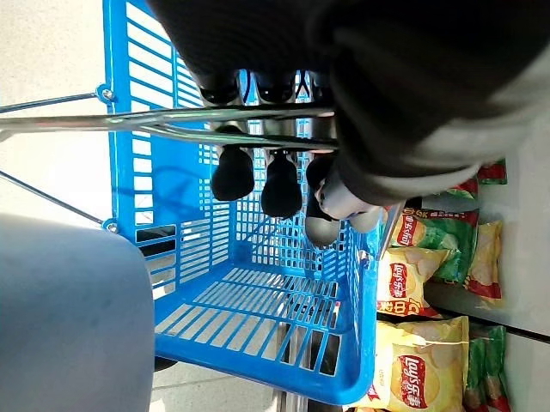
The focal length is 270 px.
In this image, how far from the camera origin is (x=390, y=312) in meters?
0.563

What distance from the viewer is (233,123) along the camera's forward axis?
124 millimetres

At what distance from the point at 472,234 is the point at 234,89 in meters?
0.669

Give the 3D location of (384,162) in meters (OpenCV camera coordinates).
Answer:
(0.025, -0.014, 0.064)

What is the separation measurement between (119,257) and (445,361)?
0.616 m

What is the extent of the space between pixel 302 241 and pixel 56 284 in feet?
1.280

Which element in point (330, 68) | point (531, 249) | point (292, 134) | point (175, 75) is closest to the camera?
point (330, 68)

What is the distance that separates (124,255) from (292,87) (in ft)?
0.349

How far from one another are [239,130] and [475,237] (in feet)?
2.179

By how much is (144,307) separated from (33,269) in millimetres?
47

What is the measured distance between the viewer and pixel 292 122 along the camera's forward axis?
12.1 cm

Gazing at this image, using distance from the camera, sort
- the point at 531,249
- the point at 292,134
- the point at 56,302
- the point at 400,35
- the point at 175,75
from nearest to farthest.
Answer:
the point at 400,35, the point at 56,302, the point at 292,134, the point at 175,75, the point at 531,249

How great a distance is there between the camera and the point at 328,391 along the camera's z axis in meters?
0.185

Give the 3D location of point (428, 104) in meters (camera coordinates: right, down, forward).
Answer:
(0.027, -0.022, 0.050)

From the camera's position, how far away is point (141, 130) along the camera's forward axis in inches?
4.29

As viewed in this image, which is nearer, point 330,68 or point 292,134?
point 330,68

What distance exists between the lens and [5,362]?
3.01 inches

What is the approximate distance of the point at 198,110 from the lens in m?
0.100

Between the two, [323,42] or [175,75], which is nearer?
[323,42]

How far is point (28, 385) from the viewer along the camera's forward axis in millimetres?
81

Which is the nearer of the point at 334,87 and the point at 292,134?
the point at 334,87

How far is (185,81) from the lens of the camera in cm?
29.0

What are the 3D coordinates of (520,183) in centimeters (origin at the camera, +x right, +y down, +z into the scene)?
(49.0, -7.8, 55.1)
